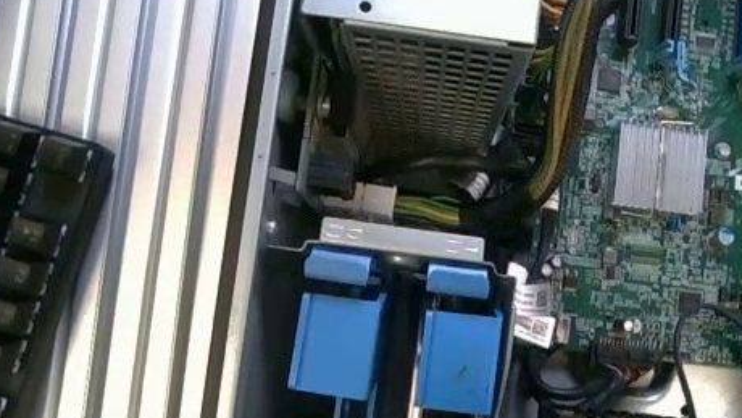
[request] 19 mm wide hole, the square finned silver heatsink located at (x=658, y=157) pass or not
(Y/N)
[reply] N
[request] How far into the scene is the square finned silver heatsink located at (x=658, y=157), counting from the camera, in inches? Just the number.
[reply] 12.1
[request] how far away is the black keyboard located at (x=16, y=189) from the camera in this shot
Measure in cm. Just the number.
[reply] 29.1
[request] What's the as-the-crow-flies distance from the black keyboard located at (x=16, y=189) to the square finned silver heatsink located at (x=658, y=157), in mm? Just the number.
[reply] 303
